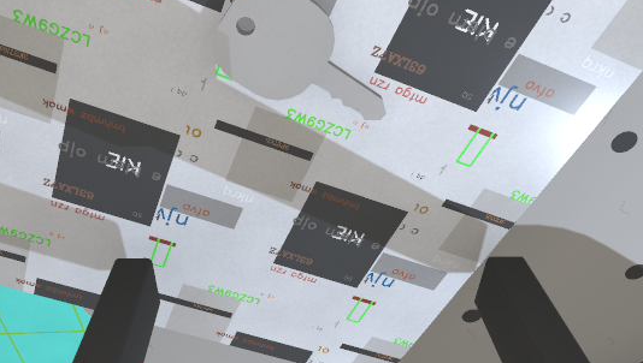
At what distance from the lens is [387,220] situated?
132 millimetres

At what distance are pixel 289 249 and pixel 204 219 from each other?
0.086 ft

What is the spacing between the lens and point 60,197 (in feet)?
0.394

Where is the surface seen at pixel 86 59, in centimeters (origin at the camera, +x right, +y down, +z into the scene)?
(-5.3, -2.8, 9.9)

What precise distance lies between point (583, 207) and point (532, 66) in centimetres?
6.7

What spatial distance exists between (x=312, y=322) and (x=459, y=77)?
0.294ft

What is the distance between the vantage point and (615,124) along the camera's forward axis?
0.455 ft

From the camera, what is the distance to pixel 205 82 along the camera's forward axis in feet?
0.343

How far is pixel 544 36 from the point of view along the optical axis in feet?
0.343

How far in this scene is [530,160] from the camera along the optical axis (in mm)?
123

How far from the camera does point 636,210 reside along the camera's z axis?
0.158 metres

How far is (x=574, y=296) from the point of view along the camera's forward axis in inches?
7.04

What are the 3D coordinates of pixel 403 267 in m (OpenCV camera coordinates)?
(0.024, 0.025, 0.142)

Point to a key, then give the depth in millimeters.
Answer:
[287,48], 98 millimeters

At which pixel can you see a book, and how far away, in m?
(305,185), 0.123 m
